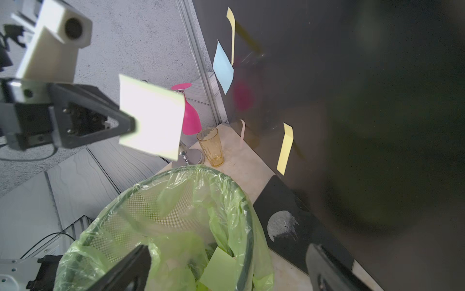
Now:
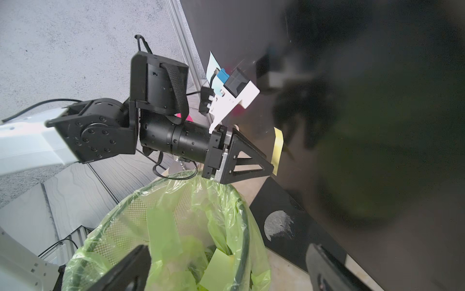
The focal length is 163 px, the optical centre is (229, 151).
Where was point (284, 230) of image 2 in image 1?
[288, 232]
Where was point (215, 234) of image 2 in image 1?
[216, 232]
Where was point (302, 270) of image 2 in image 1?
[305, 274]
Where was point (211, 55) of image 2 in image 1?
[219, 44]
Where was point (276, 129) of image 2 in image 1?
[286, 125]
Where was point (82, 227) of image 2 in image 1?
[85, 217]
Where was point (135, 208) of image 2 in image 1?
[135, 202]
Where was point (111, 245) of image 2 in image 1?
[108, 239]
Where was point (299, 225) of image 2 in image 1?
[304, 227]
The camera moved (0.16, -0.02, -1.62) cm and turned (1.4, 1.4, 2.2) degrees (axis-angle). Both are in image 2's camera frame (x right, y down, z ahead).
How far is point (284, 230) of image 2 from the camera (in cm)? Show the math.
In image 1: (288, 232)
Lens distortion: small, but non-square pixels can throw off triangulation
Depth by eye ≈ 41.7 cm
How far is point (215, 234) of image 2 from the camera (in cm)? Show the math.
In image 1: (216, 232)
Lens distortion: small, but non-square pixels can throw off triangulation
Depth by eye ≈ 36.2 cm
